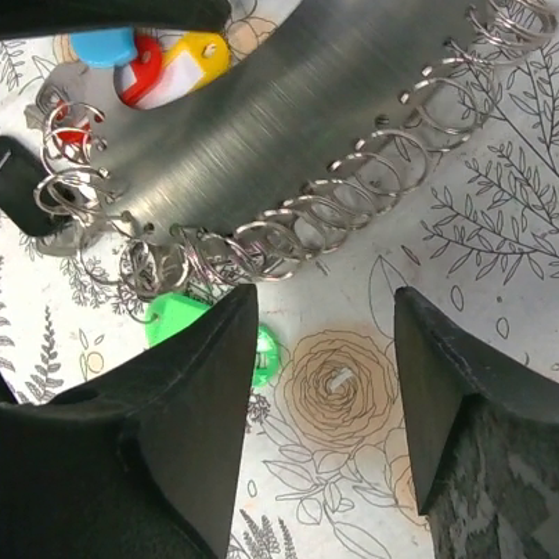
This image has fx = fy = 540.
Q: If something were placed exactly halfway between the bright green-capped key at pixel <173, 310> and the black tag at pixel <7, 170>, would it appear to the left of the bright green-capped key at pixel <173, 310>?
A: yes
Q: A bar sliding in from the left side of the image would reach which one last, the black tag at pixel <7, 170> or the bright green-capped key at pixel <173, 310>?
A: the bright green-capped key
